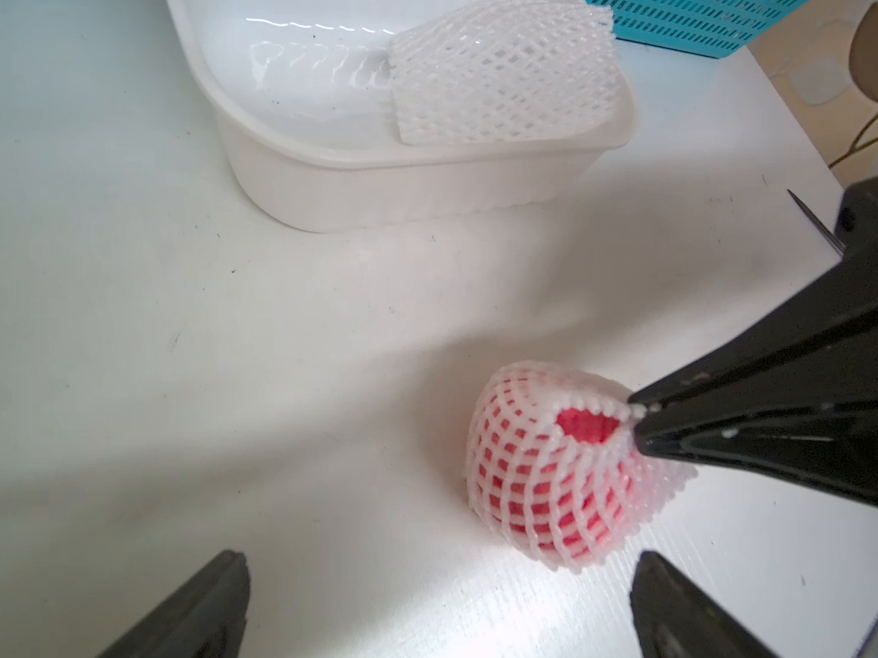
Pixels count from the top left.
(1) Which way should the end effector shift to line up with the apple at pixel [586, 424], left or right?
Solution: Right.
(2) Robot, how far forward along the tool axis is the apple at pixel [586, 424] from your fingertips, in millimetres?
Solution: 58 millimetres.
